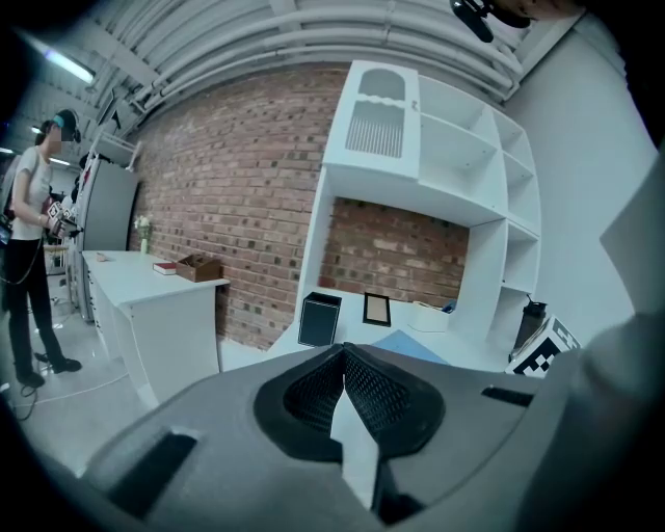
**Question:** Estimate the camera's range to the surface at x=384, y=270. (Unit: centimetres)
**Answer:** 73.4 centimetres

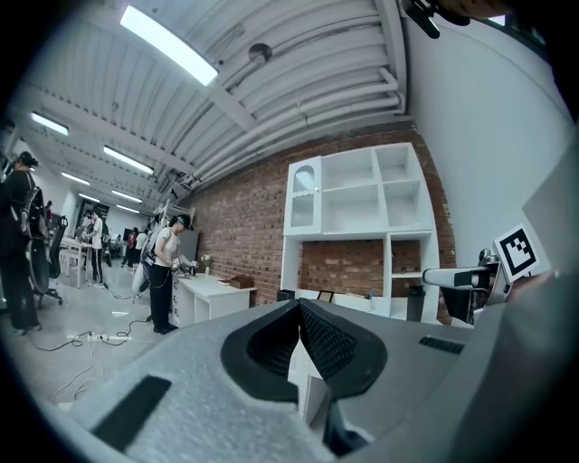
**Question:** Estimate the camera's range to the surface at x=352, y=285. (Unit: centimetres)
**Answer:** 97.9 centimetres

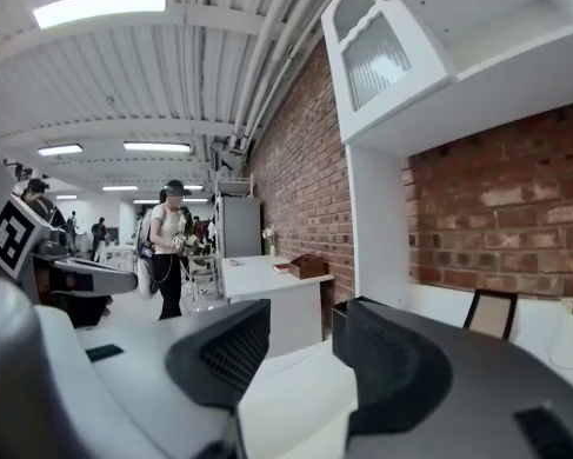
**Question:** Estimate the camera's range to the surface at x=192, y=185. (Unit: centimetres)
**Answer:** 396.0 centimetres

